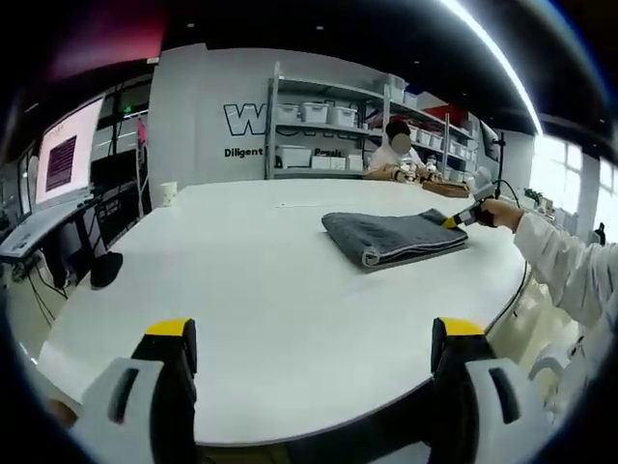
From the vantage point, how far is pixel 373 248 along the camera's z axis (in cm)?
32.4

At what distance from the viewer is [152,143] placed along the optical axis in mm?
1867

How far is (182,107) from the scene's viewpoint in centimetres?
188.8

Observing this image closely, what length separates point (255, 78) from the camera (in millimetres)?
2164

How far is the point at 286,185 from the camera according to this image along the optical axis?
1.030 meters

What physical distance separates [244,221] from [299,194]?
360mm

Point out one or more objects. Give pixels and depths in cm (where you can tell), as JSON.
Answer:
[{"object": "white cup", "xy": [168, 193], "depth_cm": 59.8}, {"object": "folded grey towel", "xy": [391, 236], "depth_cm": 37.4}, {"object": "person", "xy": [397, 153], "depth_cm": 156.7}, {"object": "monitor", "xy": [66, 156]}, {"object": "white round table", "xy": [250, 279], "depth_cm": 28.2}]

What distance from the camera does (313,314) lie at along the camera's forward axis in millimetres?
226

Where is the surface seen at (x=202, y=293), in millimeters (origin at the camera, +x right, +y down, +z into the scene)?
(-151, 83, 240)

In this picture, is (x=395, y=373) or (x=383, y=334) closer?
(x=395, y=373)

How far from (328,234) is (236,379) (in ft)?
1.154

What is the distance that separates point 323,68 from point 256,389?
348.2 centimetres

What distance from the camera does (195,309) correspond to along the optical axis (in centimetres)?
21.0

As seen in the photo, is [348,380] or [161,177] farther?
[161,177]

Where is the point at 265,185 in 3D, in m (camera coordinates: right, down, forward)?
(-0.251, -0.246, 1.026)

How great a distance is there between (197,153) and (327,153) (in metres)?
1.911

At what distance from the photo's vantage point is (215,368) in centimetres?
14.2
